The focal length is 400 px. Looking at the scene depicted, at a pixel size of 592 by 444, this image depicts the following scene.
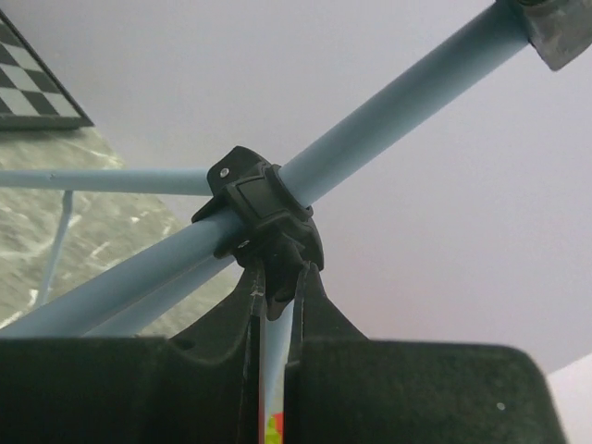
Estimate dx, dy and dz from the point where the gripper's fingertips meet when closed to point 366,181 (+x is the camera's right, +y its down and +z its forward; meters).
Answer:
(0.109, -0.077, 0.443)

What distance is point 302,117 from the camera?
568mm

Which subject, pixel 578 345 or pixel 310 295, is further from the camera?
pixel 578 345

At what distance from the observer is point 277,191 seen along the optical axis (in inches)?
5.83

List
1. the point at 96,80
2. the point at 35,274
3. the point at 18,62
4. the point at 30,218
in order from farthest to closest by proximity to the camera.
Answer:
the point at 96,80
the point at 18,62
the point at 30,218
the point at 35,274

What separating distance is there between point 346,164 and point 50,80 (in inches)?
20.68

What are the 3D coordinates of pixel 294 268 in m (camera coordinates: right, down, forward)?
(0.000, 0.016, 0.135)

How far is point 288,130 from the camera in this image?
1.888ft

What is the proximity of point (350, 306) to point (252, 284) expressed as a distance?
56.6cm

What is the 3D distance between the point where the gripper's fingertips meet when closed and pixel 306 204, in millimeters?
26

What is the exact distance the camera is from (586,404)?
605 mm

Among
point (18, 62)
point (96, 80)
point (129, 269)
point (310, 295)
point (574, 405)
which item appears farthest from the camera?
point (574, 405)

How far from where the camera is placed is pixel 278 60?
54.5 cm

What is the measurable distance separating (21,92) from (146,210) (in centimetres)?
19.9

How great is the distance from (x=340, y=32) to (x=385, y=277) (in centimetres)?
36.6

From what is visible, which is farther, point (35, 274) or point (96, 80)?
point (96, 80)

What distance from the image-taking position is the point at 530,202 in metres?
0.59

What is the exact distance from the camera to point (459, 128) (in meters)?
0.56

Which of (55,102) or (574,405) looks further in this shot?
(574,405)

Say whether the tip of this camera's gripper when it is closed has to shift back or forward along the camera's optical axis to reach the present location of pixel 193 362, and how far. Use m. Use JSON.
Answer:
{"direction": "back", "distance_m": 0.109}

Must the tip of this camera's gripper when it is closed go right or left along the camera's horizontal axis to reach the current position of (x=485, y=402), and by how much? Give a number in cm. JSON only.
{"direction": "right", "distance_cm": 1.8}

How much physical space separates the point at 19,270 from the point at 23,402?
14.88 inches

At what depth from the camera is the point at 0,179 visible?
1.049ft

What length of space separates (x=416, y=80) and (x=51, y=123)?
1.546 feet

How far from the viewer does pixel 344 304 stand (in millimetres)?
658

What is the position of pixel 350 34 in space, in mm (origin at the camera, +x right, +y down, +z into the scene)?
(72, -249, 530)

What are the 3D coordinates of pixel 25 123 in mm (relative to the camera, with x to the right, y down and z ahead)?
(-291, -106, 431)
